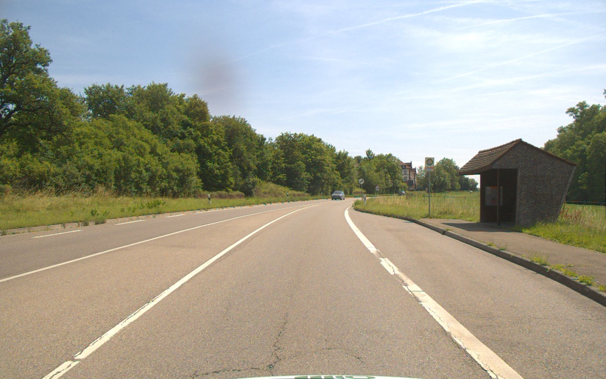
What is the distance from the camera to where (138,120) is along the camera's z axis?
4964cm

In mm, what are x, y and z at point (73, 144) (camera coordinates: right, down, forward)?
(-15794, -2700, 34260)

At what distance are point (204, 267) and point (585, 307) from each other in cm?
673

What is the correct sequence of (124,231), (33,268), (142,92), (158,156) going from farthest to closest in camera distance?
(142,92), (158,156), (124,231), (33,268)

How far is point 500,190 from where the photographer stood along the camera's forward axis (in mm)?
22311

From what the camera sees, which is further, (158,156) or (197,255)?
(158,156)

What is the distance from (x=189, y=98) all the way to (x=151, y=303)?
63.0 m

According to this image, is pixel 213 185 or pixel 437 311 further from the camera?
pixel 213 185

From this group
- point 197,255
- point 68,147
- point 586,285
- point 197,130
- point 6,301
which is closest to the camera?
point 6,301

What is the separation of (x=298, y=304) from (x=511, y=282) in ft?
13.2

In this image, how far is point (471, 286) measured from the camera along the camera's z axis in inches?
329

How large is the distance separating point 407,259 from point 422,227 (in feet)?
34.6

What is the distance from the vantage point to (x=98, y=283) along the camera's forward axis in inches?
331

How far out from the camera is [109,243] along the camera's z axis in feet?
48.4

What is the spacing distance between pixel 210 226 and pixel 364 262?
11.3 meters

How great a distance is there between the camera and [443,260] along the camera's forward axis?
1148cm

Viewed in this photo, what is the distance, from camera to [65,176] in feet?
110

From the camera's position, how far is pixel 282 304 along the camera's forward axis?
23.1 ft

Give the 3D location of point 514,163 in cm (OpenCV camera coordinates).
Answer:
(755, -80, 1861)

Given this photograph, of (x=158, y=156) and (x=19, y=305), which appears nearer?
(x=19, y=305)

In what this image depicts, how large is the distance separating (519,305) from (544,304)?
0.35 metres

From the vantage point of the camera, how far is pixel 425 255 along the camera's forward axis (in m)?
12.3

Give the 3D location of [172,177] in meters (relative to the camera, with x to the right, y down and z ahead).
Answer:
(-12.28, -0.75, 46.07)
